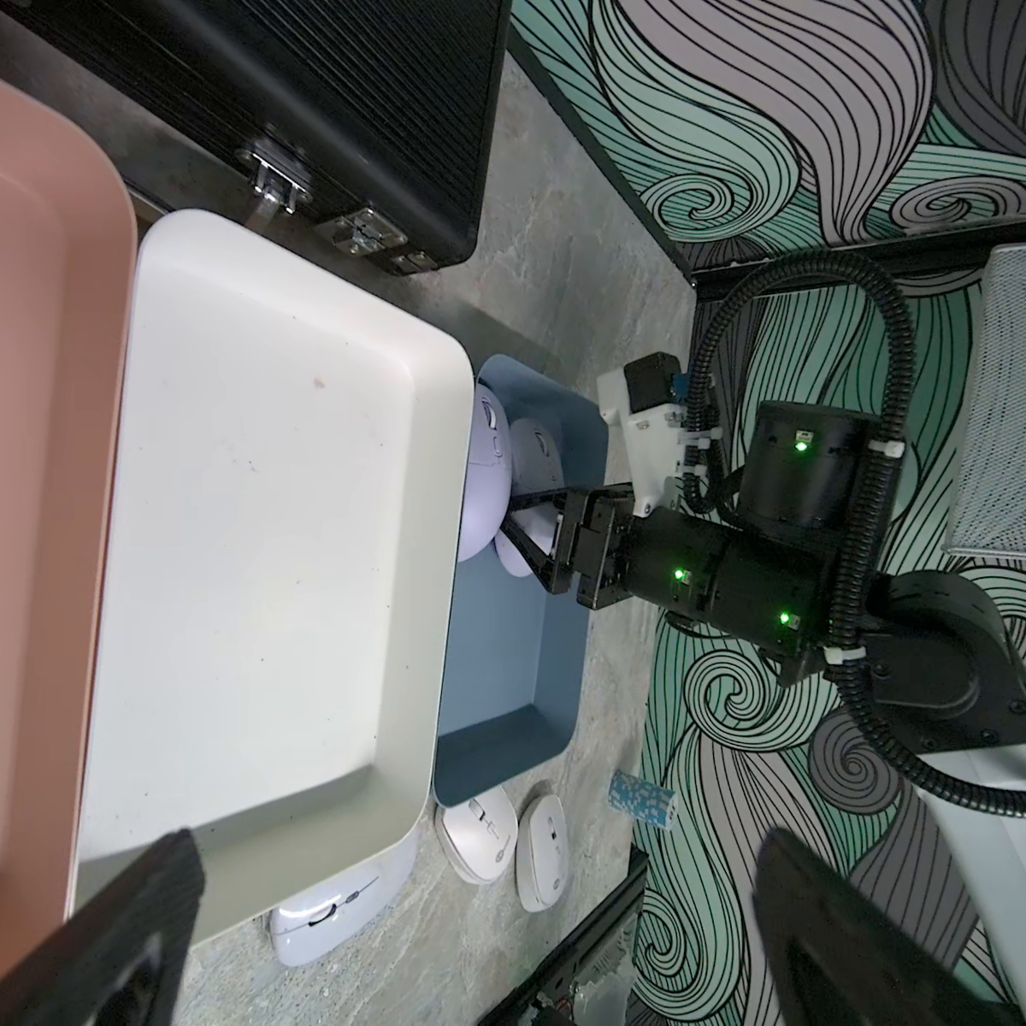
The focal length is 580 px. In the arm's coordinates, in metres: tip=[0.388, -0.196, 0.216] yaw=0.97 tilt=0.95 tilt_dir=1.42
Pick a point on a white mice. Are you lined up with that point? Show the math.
White mice: pixel (477, 828)
Where the gripper would land if lowered vertically: (101, 651)
Offset right in the picture: about 0.238 m
Offset up in the picture: about -0.188 m
Picture right, in the arm's axes = (cos(yaw), sin(yaw)) = (cos(0.97), sin(0.97)) = (0.565, 0.825)
Picture up, in the arm's axes = (-sin(yaw), cos(yaw)) = (-0.825, 0.565)
Move = offset right * picture right + offset up * picture up = 0.238 * (0.565, 0.825) + (-0.188) * (-0.825, 0.565) = (0.290, 0.090) m
Target = tip + move = (0.388, -0.196) + (0.290, 0.090) = (0.678, -0.106) m
Distance to move = sqrt(0.290^2 + 0.090^2) = 0.304 m
Lined up (within 0.02 m)? 0.304 >= 0.02, so no
